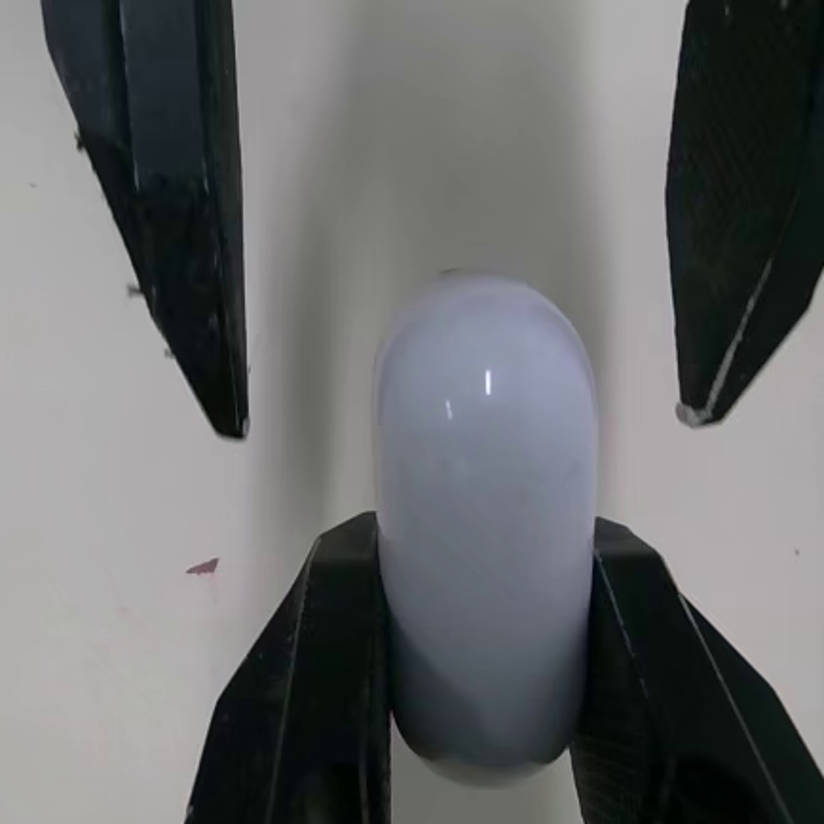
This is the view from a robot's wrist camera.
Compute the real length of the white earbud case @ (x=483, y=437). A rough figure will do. 5 cm
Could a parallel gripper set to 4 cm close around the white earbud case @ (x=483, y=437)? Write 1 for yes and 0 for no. 1
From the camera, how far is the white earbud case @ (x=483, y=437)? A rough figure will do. 6 cm
